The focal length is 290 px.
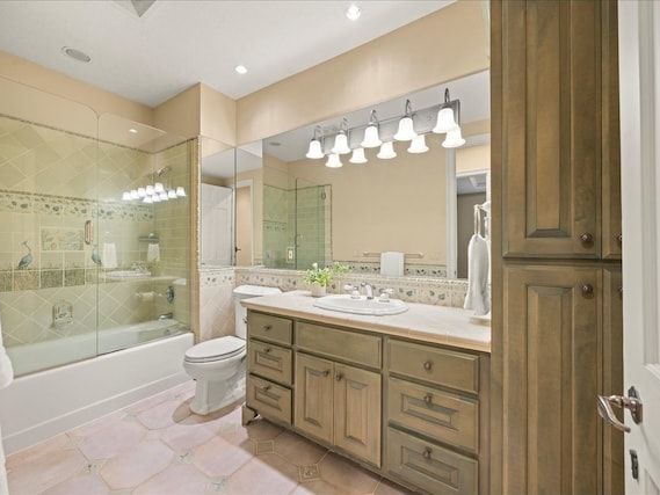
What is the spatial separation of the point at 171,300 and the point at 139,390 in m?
0.84

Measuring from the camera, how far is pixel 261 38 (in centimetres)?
210

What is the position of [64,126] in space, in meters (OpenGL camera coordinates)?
(-2.27, 1.03, -2.36)

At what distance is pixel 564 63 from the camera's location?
0.97m

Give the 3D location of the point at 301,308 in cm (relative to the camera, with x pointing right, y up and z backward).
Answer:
(-18, -36, -168)

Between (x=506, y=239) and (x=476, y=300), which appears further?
(x=476, y=300)

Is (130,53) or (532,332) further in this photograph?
(130,53)

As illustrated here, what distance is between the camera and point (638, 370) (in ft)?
2.06

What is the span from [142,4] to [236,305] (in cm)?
231

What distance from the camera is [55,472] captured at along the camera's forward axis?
1459mm

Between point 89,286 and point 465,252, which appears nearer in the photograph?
point 465,252

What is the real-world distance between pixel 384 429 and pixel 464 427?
37 cm

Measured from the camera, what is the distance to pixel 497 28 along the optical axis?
3.57 feet

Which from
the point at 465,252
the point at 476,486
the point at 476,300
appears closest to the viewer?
the point at 476,486

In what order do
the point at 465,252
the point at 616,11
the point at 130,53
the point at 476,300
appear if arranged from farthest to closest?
the point at 130,53 → the point at 465,252 → the point at 476,300 → the point at 616,11

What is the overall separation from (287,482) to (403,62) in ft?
8.60

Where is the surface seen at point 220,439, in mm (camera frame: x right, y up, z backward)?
(-683, -1194, -1766)

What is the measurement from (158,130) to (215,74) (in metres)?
0.77

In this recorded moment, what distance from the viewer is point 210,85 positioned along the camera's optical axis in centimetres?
268

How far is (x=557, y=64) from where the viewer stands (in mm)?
979

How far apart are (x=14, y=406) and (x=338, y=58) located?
3171mm

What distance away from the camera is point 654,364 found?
0.58m

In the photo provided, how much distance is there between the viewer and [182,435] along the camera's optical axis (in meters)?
1.79
